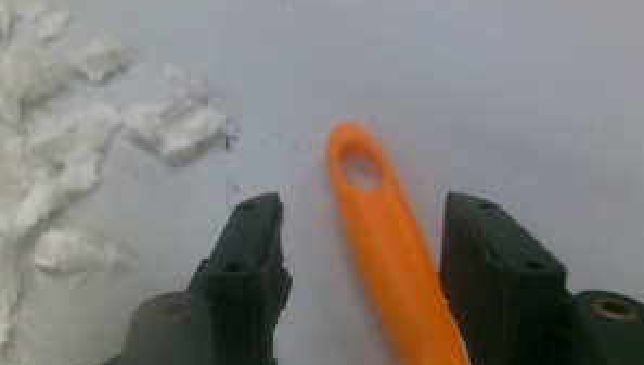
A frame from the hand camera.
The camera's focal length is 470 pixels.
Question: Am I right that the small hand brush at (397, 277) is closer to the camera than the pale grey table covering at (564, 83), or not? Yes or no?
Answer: yes

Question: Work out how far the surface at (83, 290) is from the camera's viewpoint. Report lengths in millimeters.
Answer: about 169 millimeters

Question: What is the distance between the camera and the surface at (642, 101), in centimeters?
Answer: about 21 centimeters

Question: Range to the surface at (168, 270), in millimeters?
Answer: about 172 millimeters

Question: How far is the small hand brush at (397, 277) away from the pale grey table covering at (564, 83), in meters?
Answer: about 0.13 meters

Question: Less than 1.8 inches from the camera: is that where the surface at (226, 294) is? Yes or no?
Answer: no

